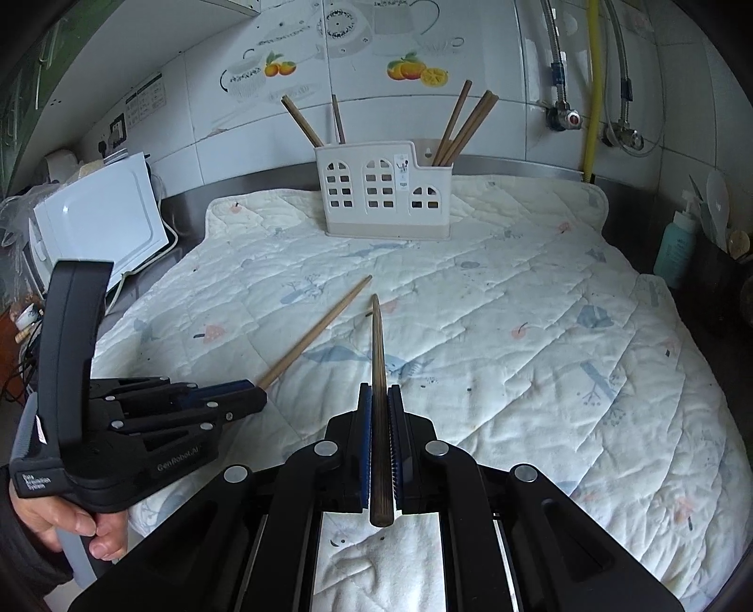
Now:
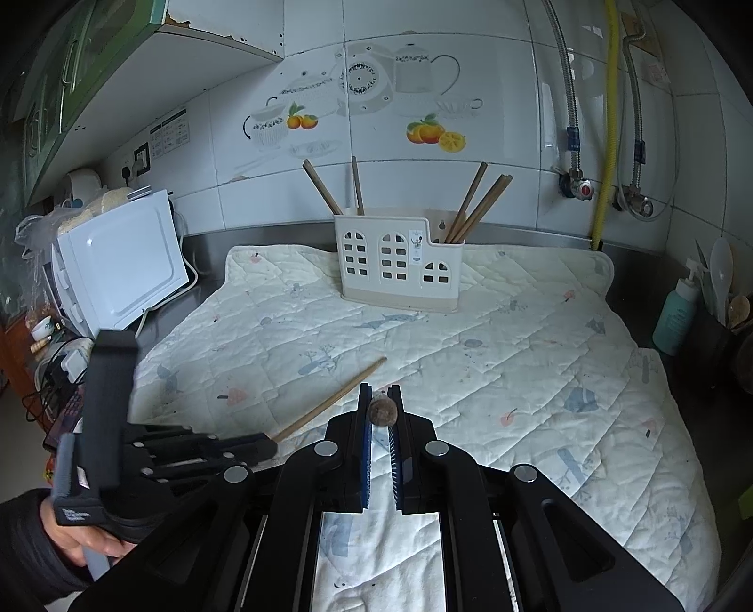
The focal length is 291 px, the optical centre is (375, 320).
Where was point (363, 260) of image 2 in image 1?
[347, 191]
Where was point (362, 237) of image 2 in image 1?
[345, 166]
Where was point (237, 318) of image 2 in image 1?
[217, 264]
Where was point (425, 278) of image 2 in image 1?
[413, 204]
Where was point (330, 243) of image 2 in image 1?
[313, 184]
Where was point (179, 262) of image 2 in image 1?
[158, 224]
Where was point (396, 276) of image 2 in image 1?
[382, 204]
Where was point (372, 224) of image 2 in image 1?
[354, 151]
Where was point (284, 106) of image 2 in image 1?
[262, 56]
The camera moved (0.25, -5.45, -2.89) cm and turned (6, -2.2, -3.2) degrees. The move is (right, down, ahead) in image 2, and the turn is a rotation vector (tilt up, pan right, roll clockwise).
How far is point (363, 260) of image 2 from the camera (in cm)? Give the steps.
Match in image 1: (347, 191)
Lens distortion: too large to triangulate
Estimated depth ≈ 43.6 cm
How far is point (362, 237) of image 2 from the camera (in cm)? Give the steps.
Match in image 1: (345, 166)
Lens distortion: too large to triangulate
Estimated depth ≈ 41.3 cm
